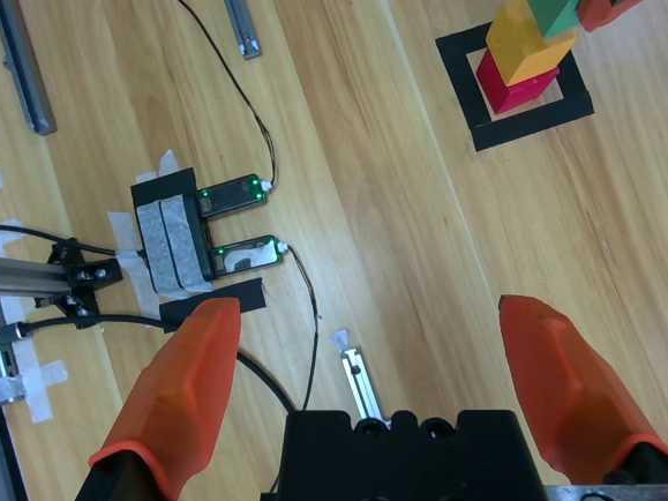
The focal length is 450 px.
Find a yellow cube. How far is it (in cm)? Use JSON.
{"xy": [523, 54], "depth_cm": 29.2}
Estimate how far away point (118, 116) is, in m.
0.385
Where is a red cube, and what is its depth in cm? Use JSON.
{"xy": [503, 97], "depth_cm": 34.9}
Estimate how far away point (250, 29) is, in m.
0.371
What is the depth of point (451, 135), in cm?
37.3
